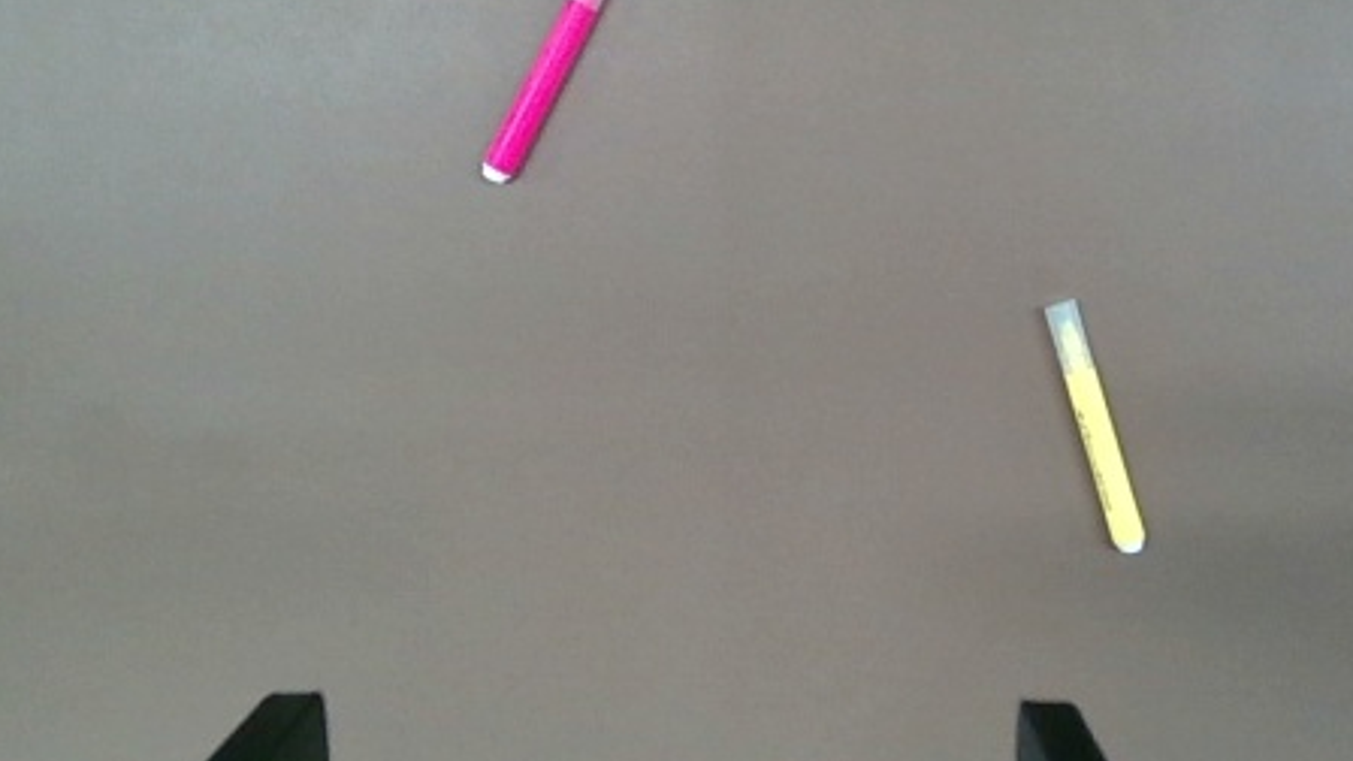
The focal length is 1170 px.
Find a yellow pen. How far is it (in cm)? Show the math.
Pixel: (1067, 327)
Edges: (1061, 304), (1132, 551)
Size in pixels = √((1132 − 1061)² + (551 − 304)²) = 257 px
True size ≈ 13.1 cm
Depth = focal length × true size / size in pixels = 1170 × 13.1 / 257 = 59.6 cm
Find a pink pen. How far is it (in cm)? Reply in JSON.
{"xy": [569, 34], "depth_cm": 56.8}
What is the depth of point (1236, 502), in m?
0.589
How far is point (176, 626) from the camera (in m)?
0.636
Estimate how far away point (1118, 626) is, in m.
0.602
